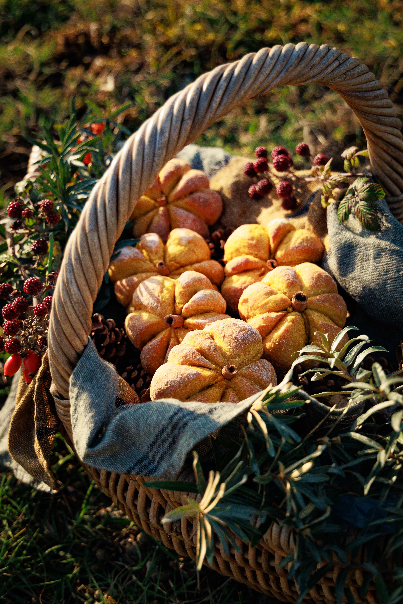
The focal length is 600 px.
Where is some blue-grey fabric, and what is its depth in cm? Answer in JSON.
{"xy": [136, 423], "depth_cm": 43.4}
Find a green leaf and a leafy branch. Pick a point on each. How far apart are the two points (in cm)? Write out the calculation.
Green leaf: pixel (199, 474), depth ~ 39.1 cm
Leafy branch: pixel (362, 203), depth ~ 55.2 cm
Difference across the image ~ 25.3 cm
Depth difference = 55.2 - 39.1 = 16.1 cm
Distance = sqrt(difference across the image**2 + depth difference**2) = sqrt(25.3**2 + 16.1**2) = 30.0 cm
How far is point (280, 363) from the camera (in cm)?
51.8
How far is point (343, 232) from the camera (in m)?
0.570
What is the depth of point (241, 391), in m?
0.480
